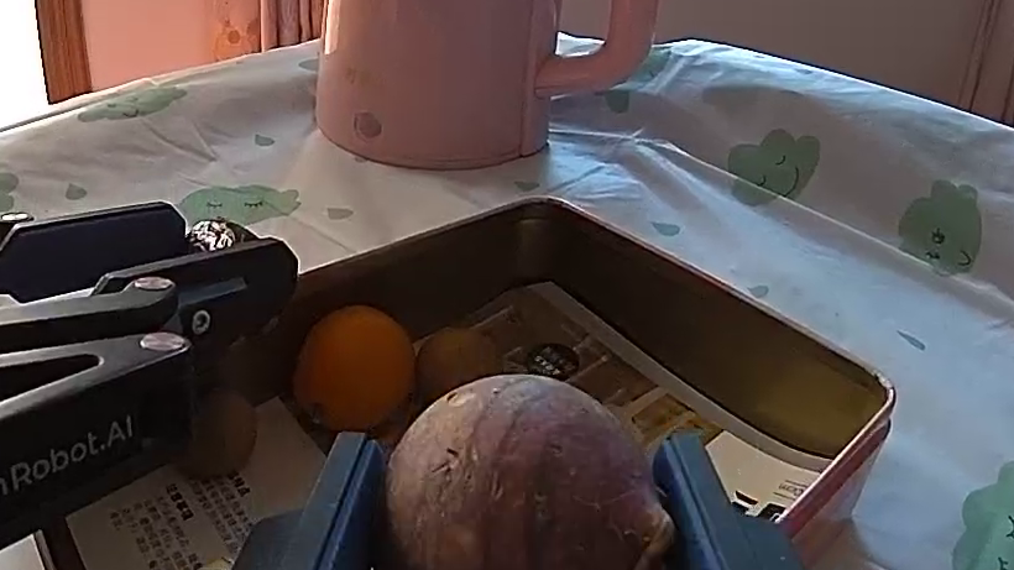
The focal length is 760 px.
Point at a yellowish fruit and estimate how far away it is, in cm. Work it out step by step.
Position in the image: (458, 357)
Edge pixels: (417, 373), (492, 342)
Apparent size = √((492 − 417)² + (373 − 342)²) = 81 px
Physical size ≈ 2.6 cm
Depth = focal length × physical size / apparent size = 760 × 2.6 / 81 = 24.4 cm
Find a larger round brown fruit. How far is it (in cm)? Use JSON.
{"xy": [517, 531], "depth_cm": 9.3}
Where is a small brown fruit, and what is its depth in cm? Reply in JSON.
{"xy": [223, 434], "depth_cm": 20.0}
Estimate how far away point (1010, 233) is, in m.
0.314
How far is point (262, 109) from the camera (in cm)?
43.8
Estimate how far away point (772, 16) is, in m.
1.496
